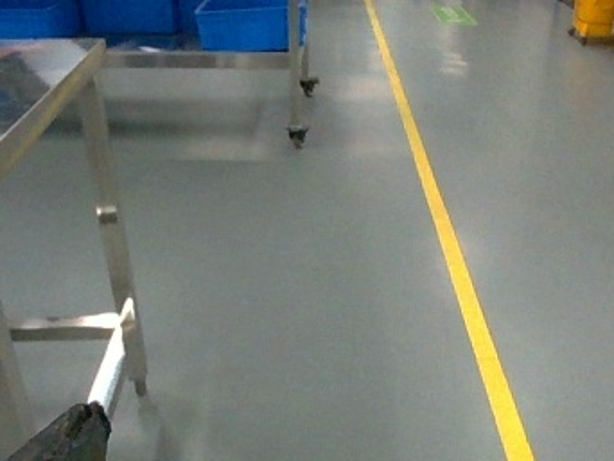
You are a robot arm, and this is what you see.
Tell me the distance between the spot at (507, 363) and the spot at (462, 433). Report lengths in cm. roughly 29.2 cm
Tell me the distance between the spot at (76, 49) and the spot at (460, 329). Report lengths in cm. roughly 115.5 cm
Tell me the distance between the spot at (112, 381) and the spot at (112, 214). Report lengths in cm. roughly 32.2 cm
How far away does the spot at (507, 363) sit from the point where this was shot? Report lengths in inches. 68.5 in from the camera.
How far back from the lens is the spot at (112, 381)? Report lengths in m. Its depth is about 1.388 m.
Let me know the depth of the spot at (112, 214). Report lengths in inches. It's roughly 55.5 in from the lens.
